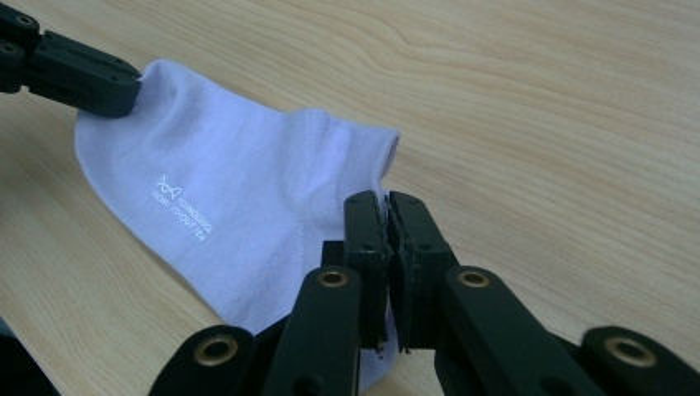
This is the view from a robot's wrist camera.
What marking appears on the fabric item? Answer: The fabric bears a small white printed logo with lines of lettering.
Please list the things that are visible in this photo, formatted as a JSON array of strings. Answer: ["piece of fabric resembling a sock", "wood-grain surface", "black gripper in the foreground", "black gripper at the upper left"]
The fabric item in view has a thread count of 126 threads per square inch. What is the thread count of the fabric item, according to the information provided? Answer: 126 threads per square inch
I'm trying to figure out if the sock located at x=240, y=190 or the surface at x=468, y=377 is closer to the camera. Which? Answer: the surface at x=468, y=377
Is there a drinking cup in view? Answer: No, there is no drinking cup in view.
